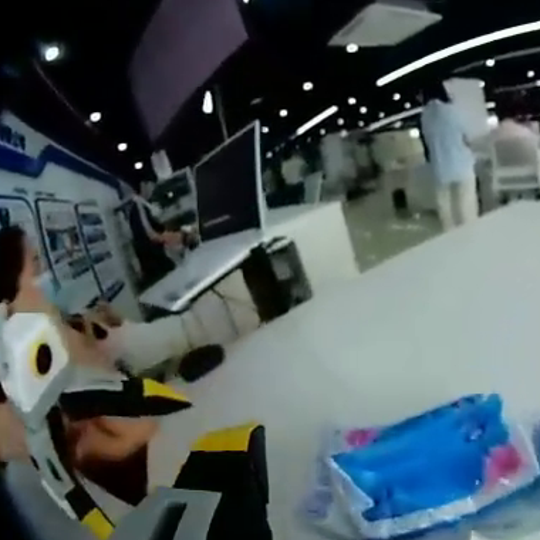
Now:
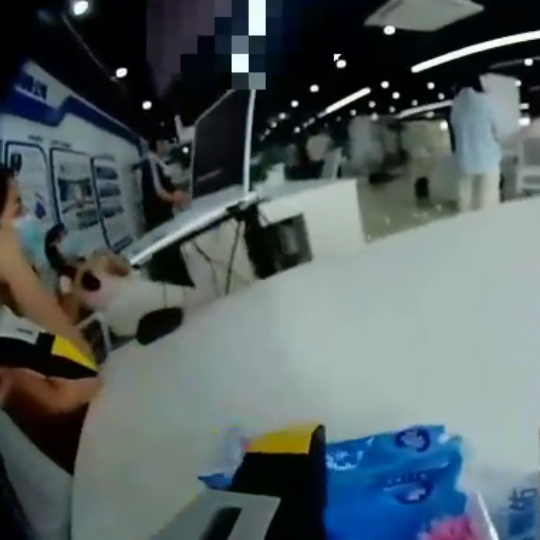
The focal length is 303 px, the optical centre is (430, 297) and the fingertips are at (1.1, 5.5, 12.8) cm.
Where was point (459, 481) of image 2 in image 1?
[503, 418]
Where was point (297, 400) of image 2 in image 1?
[348, 399]
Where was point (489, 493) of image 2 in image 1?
[524, 424]
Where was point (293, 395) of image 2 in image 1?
[343, 397]
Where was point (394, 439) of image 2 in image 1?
[450, 406]
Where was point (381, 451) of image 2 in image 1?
[444, 414]
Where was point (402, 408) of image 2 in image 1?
[434, 391]
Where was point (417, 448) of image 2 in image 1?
[469, 406]
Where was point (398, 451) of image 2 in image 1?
[457, 409]
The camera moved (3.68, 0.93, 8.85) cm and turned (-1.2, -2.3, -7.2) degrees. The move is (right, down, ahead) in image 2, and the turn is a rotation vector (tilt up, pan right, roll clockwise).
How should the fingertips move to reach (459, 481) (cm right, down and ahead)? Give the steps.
In image 1: (503, 418)
Lens distortion: too large to triangulate
Depth by eye ≈ 11.6 cm
Right of the camera ≈ 1.3 cm
Down from the camera ≈ 8.1 cm
From the fingertips = (right, down, depth) − fingertips = (1.3, 8.1, 11.6) − (1.1, 5.5, 12.8) = (0.2, 2.6, -1.2) cm
Is that point where the fingertips would close? no
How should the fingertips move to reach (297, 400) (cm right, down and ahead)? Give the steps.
In image 1: (348, 399)
Lens distortion: too large to triangulate
Depth by eye ≈ 22.4 cm
Right of the camera ≈ -11.0 cm
Down from the camera ≈ 8.5 cm
From the fingertips = (right, down, depth) − fingertips = (-11.0, 8.5, 22.4) − (1.1, 5.5, 12.8) = (-12.1, 3.0, 9.6) cm
Is that point where the fingertips would close? no
